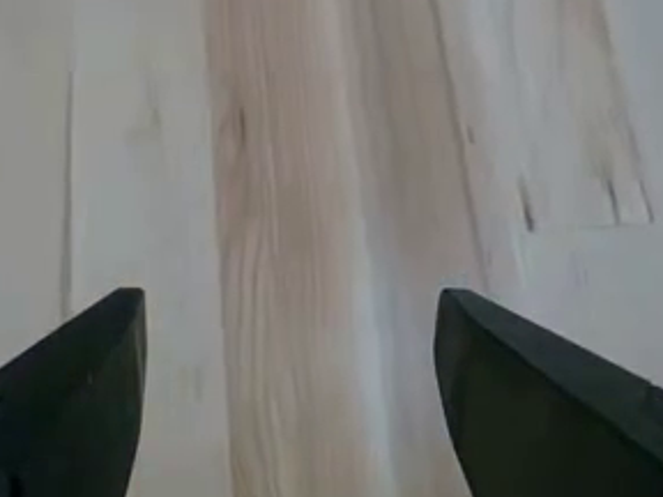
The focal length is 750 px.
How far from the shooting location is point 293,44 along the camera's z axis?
0.24 metres

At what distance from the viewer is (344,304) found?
22.1 centimetres

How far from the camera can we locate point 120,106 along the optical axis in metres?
0.23

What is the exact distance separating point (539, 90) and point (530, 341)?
17.2cm

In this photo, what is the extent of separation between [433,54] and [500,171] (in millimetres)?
44

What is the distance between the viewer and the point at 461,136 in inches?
9.40

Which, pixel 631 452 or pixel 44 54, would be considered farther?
pixel 44 54

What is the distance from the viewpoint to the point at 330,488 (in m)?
0.21

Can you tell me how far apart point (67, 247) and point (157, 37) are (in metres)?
0.07

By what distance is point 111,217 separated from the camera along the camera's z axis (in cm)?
21.9

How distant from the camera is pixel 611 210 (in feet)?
0.78

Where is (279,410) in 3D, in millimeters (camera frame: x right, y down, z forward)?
(-15, 45, 211)

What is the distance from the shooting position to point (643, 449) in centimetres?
6.7

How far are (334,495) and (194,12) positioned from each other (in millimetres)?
155

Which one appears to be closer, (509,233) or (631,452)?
(631,452)

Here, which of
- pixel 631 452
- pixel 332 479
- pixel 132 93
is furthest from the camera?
pixel 132 93

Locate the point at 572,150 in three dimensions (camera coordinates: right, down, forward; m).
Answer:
(0.073, -0.031, 0.242)

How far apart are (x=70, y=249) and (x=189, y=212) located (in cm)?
3.7

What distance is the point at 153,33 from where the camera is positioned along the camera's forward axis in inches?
9.29

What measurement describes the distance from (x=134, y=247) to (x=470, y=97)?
11.6 cm

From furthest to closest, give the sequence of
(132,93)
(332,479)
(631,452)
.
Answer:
1. (132,93)
2. (332,479)
3. (631,452)

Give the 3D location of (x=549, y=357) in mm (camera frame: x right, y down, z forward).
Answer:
(23, 12, 85)

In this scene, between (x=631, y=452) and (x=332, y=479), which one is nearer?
(x=631, y=452)
